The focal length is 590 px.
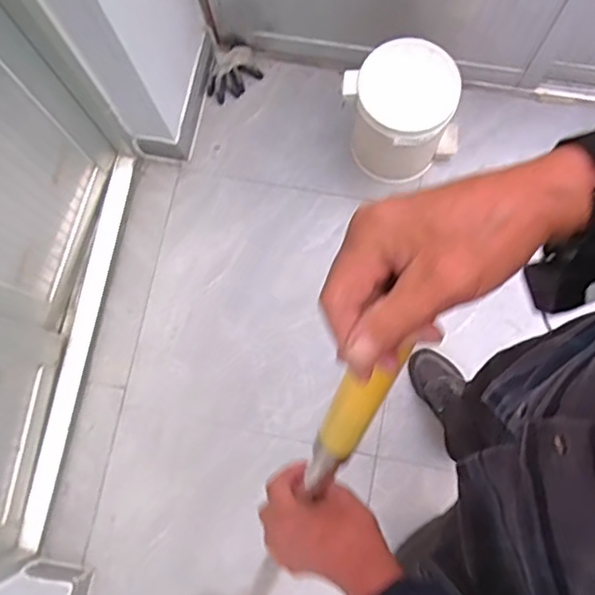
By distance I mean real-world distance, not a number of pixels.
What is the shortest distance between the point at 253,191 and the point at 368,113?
0.369 metres

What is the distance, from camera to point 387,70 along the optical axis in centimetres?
120.0

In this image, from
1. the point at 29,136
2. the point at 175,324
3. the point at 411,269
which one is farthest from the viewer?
the point at 175,324

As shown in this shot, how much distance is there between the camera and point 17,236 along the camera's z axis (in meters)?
1.136

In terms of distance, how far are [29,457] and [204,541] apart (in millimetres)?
418

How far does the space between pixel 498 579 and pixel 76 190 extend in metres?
1.125

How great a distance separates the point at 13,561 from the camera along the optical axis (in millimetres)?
1206

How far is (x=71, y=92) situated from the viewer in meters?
1.149

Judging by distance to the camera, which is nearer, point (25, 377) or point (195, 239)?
point (25, 377)

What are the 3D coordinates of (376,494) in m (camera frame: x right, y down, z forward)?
(0.171, 0.424, 1.282)

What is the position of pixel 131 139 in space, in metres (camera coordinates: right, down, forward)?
(-0.380, -0.360, 1.358)

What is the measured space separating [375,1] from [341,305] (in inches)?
45.40

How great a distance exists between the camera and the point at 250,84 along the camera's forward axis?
4.850 ft

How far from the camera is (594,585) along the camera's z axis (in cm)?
29.1

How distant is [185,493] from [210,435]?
135 millimetres

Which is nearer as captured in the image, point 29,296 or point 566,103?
point 29,296

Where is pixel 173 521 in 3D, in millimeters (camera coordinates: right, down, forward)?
(-270, 487, 1295)

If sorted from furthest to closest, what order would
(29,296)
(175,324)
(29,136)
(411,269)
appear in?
1. (175,324)
2. (29,296)
3. (29,136)
4. (411,269)

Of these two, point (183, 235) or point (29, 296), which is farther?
point (183, 235)

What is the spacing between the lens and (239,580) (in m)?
1.268

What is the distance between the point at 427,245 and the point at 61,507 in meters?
1.271

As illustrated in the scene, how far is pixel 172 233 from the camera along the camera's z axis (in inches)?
56.24

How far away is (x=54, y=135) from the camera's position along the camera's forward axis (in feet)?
3.779
